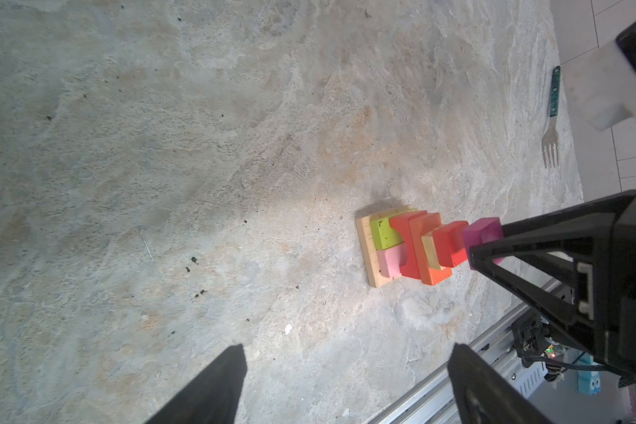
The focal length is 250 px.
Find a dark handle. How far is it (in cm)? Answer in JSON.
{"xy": [555, 94], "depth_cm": 52.2}
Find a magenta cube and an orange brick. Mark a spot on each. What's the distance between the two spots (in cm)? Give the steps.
Magenta cube: pixel (481, 233), depth ≈ 18.6 cm
Orange brick: pixel (433, 276), depth ≈ 23.6 cm
Difference across the image ≈ 4.6 cm
Depth difference = 23.6 - 18.6 = 5.0 cm
Total distance = √(difference across the image² + depth difference²) = √(4.6² + 5.0²) = 6.8 cm
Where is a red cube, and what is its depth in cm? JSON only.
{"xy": [449, 242], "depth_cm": 20.8}
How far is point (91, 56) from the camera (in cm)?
18.8
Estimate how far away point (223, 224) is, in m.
0.223
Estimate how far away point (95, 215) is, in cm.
18.4
